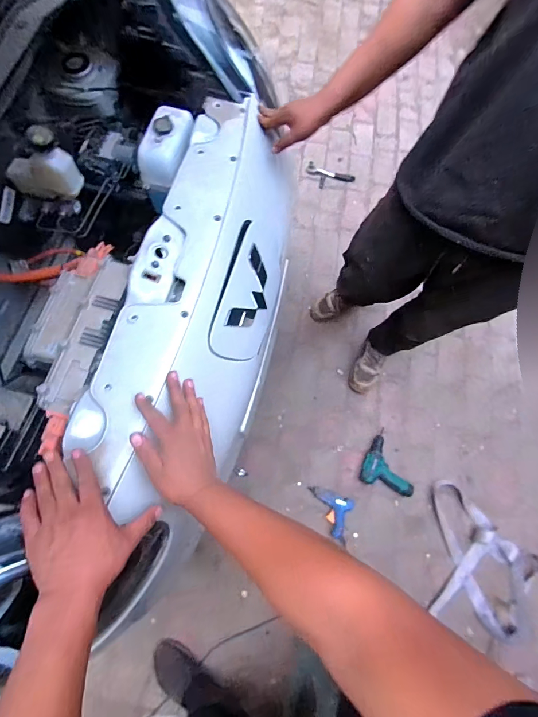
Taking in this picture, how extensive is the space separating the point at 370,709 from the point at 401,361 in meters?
1.303

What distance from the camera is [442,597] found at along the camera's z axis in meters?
1.222

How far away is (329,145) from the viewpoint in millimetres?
1733

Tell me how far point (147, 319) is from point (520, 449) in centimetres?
154.0

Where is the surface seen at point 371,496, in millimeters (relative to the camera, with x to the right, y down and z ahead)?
(377, 505, 1265)

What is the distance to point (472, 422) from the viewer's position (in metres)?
1.402

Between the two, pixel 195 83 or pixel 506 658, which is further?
pixel 506 658

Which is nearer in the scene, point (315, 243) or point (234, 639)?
point (234, 639)

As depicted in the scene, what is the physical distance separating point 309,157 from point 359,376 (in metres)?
1.114

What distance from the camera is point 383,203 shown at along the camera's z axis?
0.775 meters

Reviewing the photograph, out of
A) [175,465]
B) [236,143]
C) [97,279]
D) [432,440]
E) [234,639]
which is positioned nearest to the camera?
[175,465]

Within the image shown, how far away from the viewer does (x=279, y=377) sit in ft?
4.505

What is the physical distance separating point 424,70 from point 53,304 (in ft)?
7.325

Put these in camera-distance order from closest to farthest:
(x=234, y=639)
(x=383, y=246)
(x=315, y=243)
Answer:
(x=383, y=246) < (x=234, y=639) < (x=315, y=243)

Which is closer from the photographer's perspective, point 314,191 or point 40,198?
point 40,198

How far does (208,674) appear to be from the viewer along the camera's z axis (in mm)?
1067

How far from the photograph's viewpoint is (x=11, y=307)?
906 millimetres

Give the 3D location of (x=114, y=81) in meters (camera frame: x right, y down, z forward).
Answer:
(-0.384, -0.689, 0.859)

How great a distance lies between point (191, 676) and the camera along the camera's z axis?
105.5 cm

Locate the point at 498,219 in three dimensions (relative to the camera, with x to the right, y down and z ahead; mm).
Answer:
(381, -229, 573)

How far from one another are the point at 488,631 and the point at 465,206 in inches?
53.96

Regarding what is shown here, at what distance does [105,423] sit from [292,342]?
38.63 inches

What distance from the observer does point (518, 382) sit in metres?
1.500
